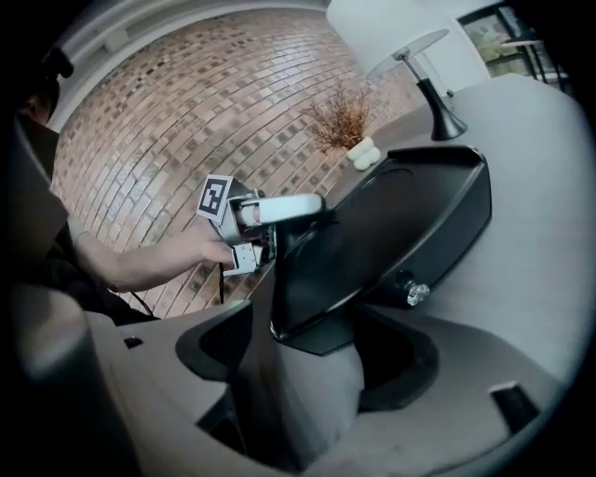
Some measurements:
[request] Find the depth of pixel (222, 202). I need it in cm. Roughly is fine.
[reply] 18 cm.
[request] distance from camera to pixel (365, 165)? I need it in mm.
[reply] 390 mm.
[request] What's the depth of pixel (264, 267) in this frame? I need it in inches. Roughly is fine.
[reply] 23 in.
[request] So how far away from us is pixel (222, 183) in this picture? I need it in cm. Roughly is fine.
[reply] 18 cm.
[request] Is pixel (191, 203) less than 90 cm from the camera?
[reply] Yes.
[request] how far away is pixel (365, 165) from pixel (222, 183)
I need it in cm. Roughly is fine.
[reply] 41 cm.
